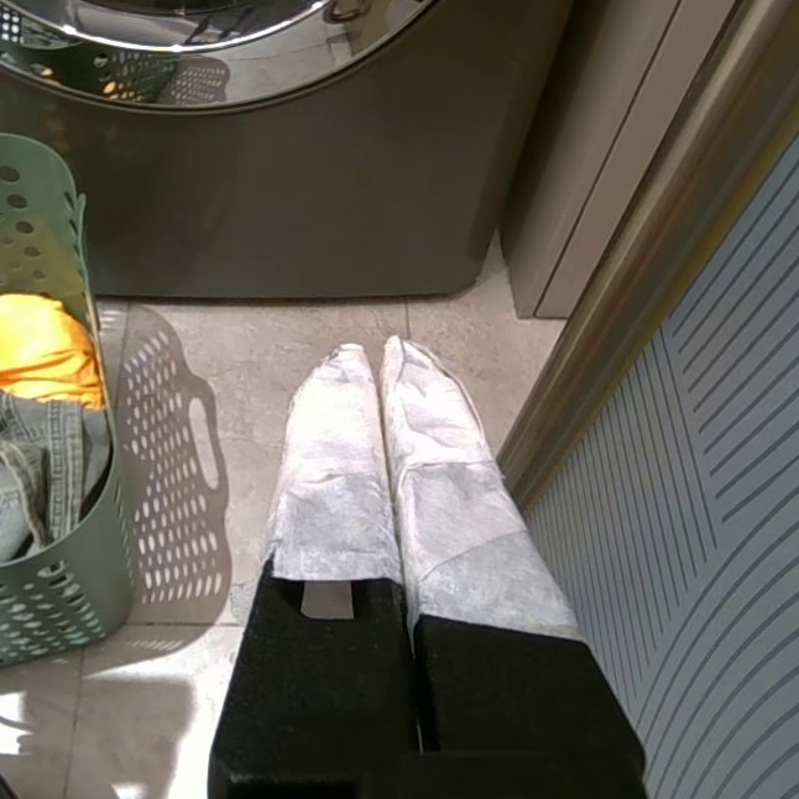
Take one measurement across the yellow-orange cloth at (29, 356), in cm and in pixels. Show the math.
Actual span ≈ 10.2 cm
Opposite edges: (25, 397), (37, 296)
Span in pixels = √((37 − 25)² + (397 − 296)²) = 102 px
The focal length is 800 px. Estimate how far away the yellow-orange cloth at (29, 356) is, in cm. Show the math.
Depth = focal length × actual span ÷ span in pixels = 800 × 10.2 ÷ 102 = 80.0 cm
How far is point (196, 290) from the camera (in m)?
0.92
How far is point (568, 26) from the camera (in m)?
0.72
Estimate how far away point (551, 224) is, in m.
0.84
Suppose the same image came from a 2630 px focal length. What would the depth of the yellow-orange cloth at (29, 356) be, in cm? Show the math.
Depth = focal length × actual span ÷ span in pixels = 2630 × 10.2 ÷ 102 = 263.0 cm
